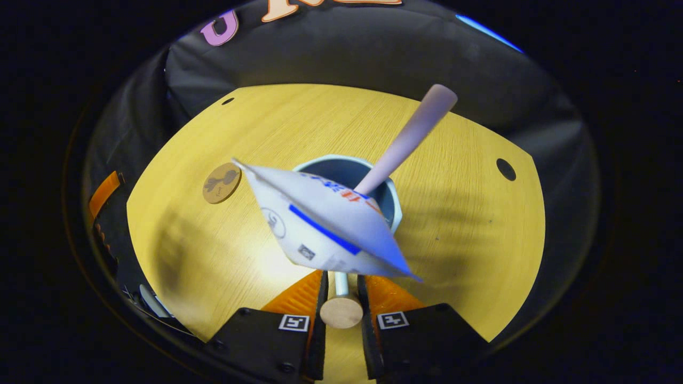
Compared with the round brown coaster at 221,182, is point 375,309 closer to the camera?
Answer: Yep
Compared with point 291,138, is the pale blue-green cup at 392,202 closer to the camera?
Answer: Yep
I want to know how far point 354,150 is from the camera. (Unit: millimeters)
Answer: Approximately 241mm
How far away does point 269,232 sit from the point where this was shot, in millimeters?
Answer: Approximately 187mm
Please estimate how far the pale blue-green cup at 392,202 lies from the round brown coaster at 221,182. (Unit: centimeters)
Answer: Approximately 26.7cm
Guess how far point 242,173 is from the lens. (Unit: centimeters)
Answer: Approximately 23.9cm
